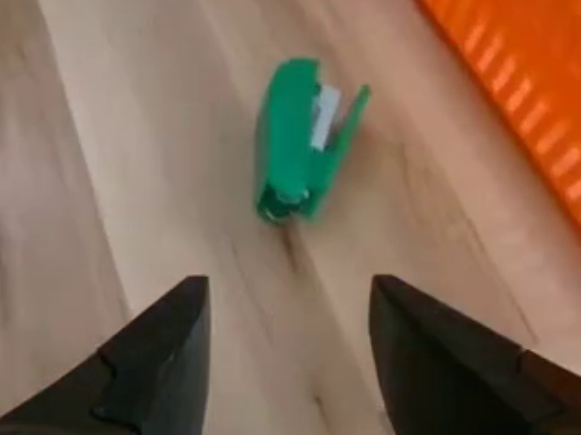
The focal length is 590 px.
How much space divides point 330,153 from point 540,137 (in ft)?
0.184

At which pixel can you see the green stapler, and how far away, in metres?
(303, 141), 0.137 metres

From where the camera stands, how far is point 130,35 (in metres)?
0.160

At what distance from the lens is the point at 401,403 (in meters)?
0.093

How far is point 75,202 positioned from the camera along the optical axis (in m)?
0.137

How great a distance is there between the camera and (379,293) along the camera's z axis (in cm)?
10.1

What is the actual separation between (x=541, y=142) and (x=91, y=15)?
0.412 ft

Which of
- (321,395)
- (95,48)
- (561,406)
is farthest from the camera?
(95,48)

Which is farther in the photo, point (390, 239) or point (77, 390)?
point (390, 239)

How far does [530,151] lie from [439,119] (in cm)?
2.5

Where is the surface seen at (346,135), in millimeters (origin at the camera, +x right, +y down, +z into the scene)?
(13, -20, 144)

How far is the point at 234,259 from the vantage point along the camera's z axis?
0.454ft

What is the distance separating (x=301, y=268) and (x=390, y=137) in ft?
0.152

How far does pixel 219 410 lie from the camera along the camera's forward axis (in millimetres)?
124

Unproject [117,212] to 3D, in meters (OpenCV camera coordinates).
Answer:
(-0.041, -0.001, 0.138)

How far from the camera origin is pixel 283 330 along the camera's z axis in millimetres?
133

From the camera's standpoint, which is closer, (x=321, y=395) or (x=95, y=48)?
(x=321, y=395)

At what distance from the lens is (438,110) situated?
16.8 centimetres
